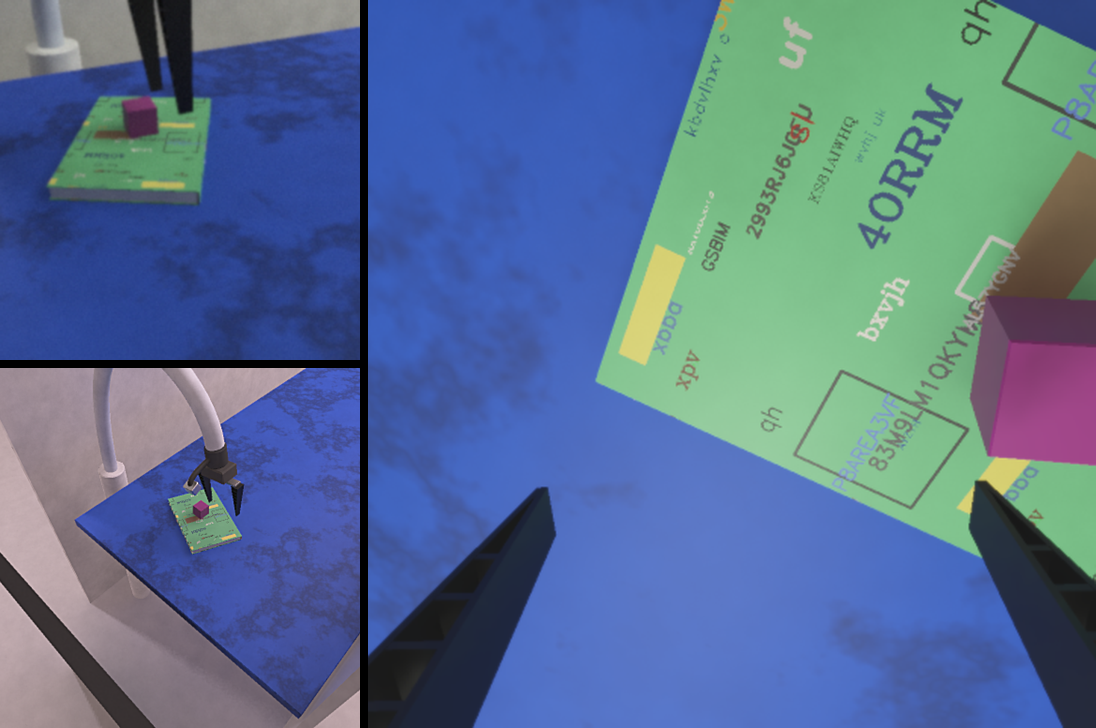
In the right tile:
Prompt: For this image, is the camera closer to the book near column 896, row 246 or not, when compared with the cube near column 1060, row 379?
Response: no

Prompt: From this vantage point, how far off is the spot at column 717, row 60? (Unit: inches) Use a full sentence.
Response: Seen from the camera, the spot at column 717, row 60 lies at a depth of 6.3 in.

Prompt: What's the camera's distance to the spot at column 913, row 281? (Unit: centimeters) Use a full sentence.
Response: Measured from the camera, the spot at column 913, row 281 is 17.5 cm away.

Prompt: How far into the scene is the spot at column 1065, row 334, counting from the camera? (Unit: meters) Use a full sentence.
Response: The spot at column 1065, row 334 is at a depth of 0.144 m.

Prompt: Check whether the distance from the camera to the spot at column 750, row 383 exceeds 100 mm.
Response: yes

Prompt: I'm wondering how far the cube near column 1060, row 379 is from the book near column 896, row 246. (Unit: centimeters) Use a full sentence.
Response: Measured in 3D, the distance from the book near column 896, row 246 to the cube near column 1060, row 379 is 5.7 cm.

